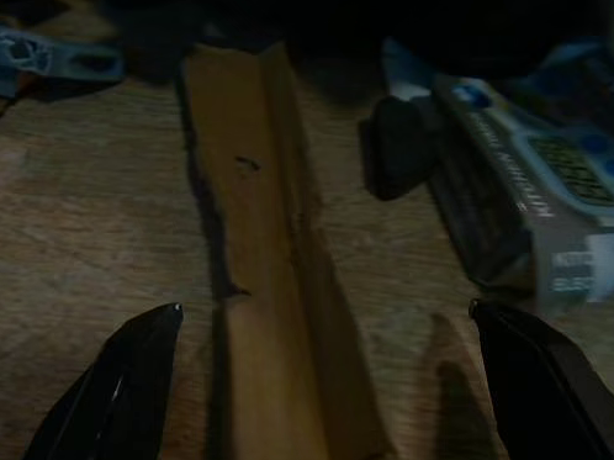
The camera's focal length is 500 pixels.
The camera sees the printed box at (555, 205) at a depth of 126 millimeters.
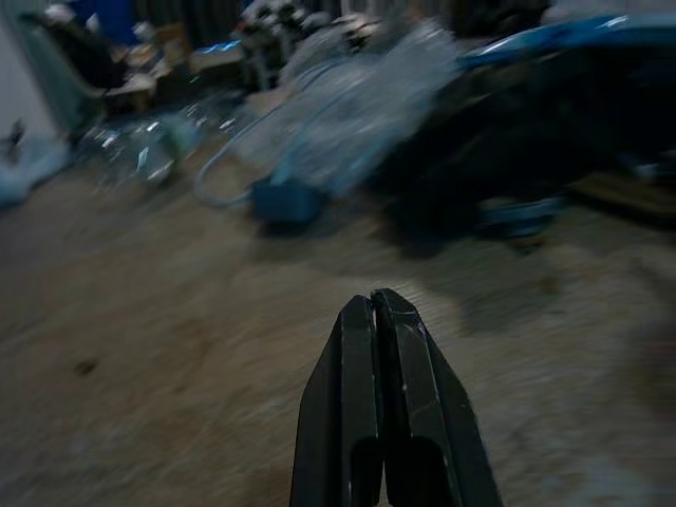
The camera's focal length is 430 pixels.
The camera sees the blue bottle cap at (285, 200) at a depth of 271 millimeters.
